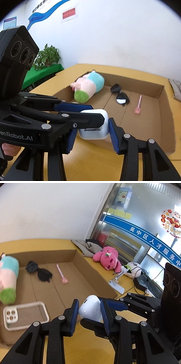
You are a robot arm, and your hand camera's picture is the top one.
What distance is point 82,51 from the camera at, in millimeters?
About 971 millimeters
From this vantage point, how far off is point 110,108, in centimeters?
About 34.0 centimeters
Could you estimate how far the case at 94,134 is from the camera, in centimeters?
About 10.0 centimeters
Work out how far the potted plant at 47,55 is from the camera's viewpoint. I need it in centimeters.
About 104.5 centimeters
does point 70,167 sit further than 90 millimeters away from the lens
Yep
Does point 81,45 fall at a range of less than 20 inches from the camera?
Nope
